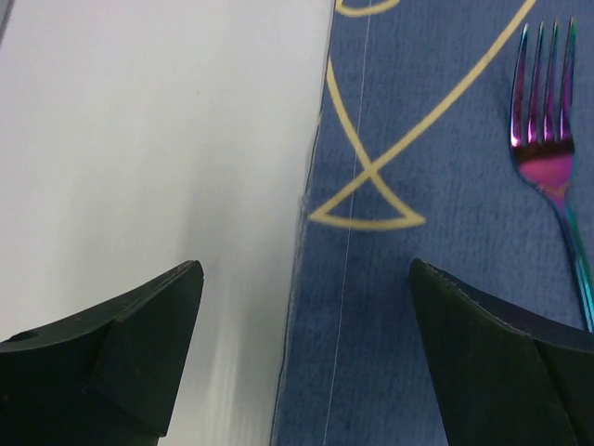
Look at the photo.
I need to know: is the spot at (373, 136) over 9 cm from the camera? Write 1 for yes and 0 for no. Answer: 1
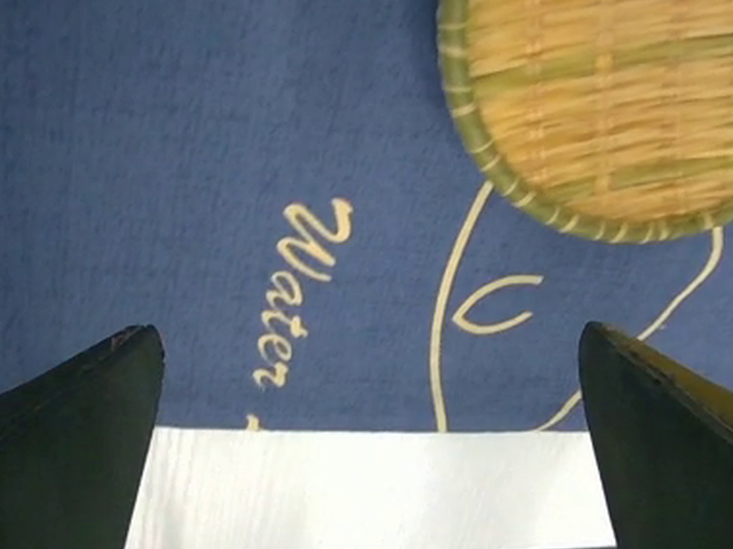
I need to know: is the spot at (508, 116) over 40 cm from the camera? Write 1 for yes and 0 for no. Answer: 0
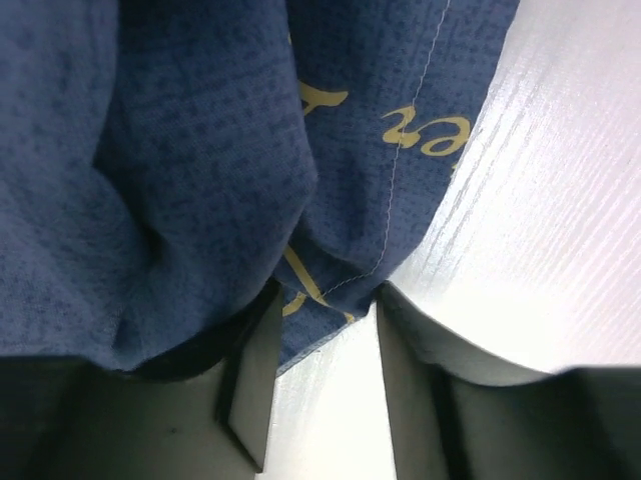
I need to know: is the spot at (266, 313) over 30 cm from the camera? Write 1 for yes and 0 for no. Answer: 0
